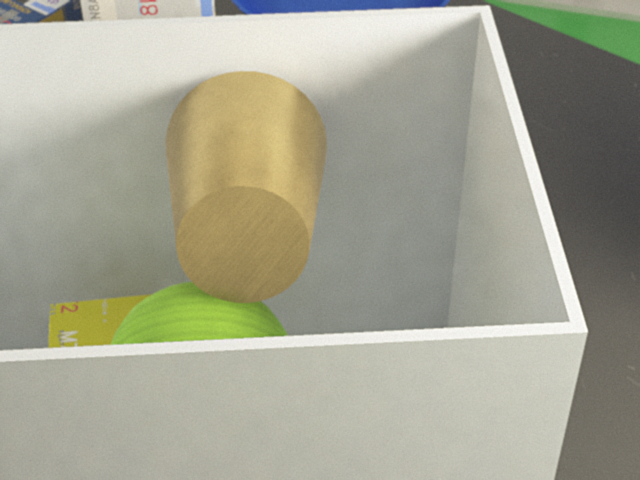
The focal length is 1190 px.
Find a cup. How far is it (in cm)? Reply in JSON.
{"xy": [244, 183], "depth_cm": 47.4}
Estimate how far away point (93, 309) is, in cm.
60.1
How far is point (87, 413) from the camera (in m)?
0.414
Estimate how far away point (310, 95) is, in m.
0.568
